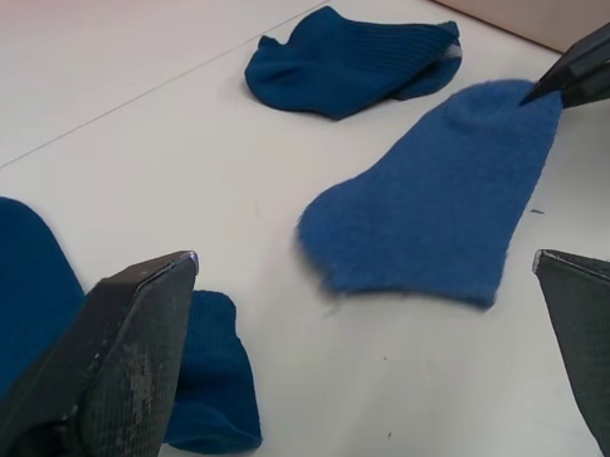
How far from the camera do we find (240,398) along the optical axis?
0.173m

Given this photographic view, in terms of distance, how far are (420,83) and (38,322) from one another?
10.42 inches

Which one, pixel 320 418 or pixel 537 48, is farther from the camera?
pixel 537 48

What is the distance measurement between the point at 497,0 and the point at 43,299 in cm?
38.7

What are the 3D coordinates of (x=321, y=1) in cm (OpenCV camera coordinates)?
(1.4, -19.8, 42.7)

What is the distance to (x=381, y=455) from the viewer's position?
6.67 inches

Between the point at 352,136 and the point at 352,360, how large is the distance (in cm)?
14.6

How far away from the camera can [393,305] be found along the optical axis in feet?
0.698

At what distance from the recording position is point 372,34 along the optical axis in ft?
1.059

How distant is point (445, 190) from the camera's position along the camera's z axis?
0.249m

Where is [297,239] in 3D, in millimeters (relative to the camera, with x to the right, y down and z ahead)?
(-3, 5, 234)

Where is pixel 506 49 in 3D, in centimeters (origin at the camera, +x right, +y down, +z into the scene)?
(16.3, -14.5, 38.9)

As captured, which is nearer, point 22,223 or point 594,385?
point 594,385

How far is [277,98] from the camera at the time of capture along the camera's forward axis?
306mm

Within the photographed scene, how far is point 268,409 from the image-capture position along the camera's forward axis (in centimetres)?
17.8

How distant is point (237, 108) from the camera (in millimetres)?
307

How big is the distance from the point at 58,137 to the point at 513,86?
264 mm

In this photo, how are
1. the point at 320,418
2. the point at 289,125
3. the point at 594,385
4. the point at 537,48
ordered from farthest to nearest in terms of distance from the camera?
the point at 537,48, the point at 289,125, the point at 320,418, the point at 594,385

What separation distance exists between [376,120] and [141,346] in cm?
26.1

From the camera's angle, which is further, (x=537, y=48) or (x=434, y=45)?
(x=537, y=48)

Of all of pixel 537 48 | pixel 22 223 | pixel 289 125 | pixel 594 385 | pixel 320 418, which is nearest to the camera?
pixel 594 385

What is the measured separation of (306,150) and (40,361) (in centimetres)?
23.1

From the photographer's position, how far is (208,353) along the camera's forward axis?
180 mm
